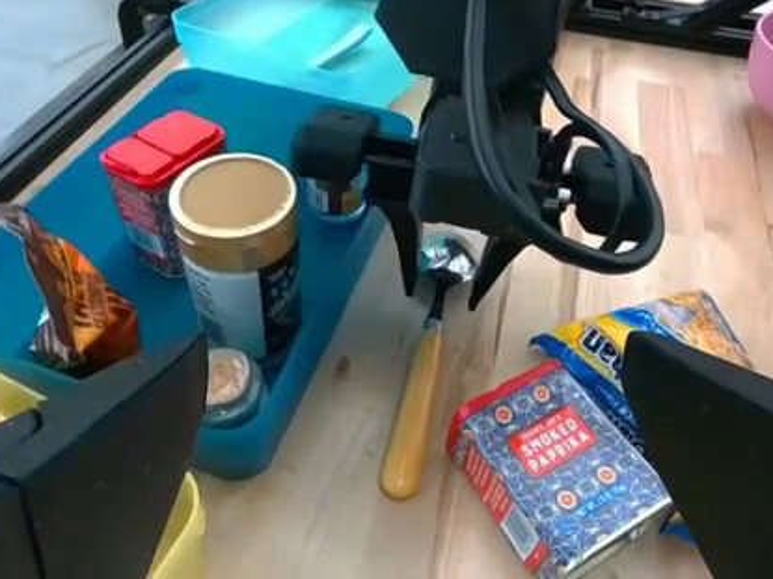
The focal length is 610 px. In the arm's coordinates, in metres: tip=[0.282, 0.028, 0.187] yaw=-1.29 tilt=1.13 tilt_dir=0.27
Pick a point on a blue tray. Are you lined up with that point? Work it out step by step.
Blue tray: pixel (8, 291)
Where the gripper would land if lowered straight down: below the picture
Offset right in the picture ≈ -0.211 m
Offset up in the picture ≈ 0.159 m
Picture right, in the arm's axes = (cos(yaw), sin(yaw)) = (cos(-1.29), sin(-1.29)) = (0.277, -0.961)
Picture up, in the arm's axes = (-sin(yaw), cos(yaw)) = (0.961, 0.277)
Move = offset right × picture right + offset up × picture up = -0.211 × (0.277, -0.961) + 0.159 × (0.961, 0.277) = (0.094, 0.247) m
Target = tip + move = (0.282, 0.028) + (0.094, 0.247) = (0.376, 0.275) m
Distance to move = √(0.094² + 0.247²) = 0.264 m
Lined up (within 0.02 m)? 0.264 ≥ 0.02, so no
